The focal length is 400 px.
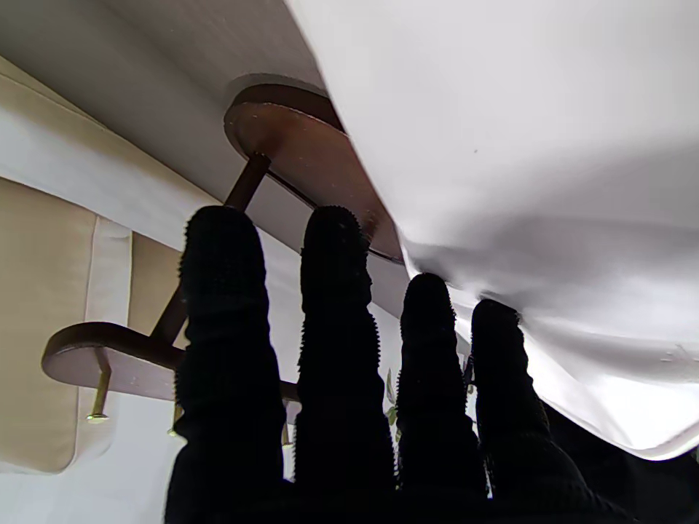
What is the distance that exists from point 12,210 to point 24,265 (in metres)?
0.045

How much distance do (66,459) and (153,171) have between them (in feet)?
0.909

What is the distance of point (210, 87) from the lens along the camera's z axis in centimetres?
26.7

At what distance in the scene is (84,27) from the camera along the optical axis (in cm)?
26.0

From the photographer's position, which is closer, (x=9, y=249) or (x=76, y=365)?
(x=76, y=365)

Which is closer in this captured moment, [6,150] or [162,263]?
[6,150]

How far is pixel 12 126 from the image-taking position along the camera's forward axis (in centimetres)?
35.8

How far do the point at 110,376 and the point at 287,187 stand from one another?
0.178 meters

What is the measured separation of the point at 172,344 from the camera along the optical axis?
0.913ft

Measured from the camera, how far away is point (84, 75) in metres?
0.321

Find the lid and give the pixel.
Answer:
(582, 181)

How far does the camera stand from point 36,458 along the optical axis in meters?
0.358

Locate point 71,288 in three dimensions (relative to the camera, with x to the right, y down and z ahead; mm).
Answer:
(-244, 23, 388)

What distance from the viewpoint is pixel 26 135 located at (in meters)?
0.364

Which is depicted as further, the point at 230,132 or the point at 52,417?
the point at 52,417

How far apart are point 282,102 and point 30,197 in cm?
26.9

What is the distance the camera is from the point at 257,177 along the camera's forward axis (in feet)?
1.006

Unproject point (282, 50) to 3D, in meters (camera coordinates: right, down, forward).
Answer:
(-0.033, -0.107, 0.206)
